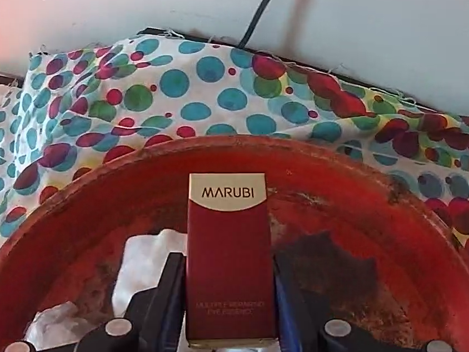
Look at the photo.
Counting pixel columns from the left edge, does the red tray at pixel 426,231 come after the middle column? yes
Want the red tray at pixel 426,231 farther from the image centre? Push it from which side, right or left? left
